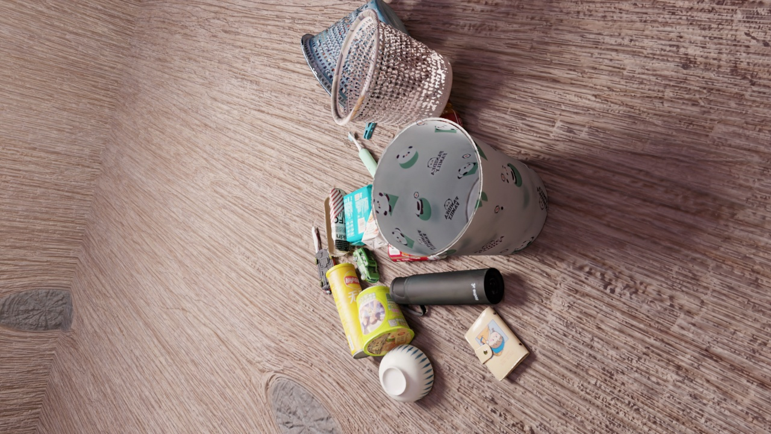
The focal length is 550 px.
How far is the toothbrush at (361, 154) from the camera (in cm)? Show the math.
Edge pixels: (347, 132), (374, 174)
Physical span across the view: about 12.0 cm
Span in pixels = sqrt((374 - 347)^2 + (174 - 132)^2) = 50 px
Distance = focal length * physical span / span in pixels = 550 * 12.0 / 50 = 132.0 cm
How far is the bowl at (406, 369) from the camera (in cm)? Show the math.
Edge pixels: (406, 344), (406, 402)
Physical span across the view: about 11.8 cm
Span in pixels = 402 - 344 = 58 px
Distance = focal length * physical span / span in pixels = 550 * 11.8 / 58 = 111.9 cm
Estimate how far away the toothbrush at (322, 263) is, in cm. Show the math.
Edge pixels: (316, 227), (329, 293)
Physical span across the view: about 17.2 cm
Span in pixels = sqrt((329 - 316)^2 + (293 - 227)^2) = 67 px
Distance = focal length * physical span / span in pixels = 550 * 17.2 / 67 = 141.2 cm
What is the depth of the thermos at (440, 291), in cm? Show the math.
Edge pixels: (391, 297), (504, 280)
Physical span across the view: about 22.8 cm
Span in pixels = sqrt((504 - 391)^2 + (297 - 280)^2) = 114 px
Distance = focal length * physical span / span in pixels = 550 * 22.8 / 114 = 110.0 cm
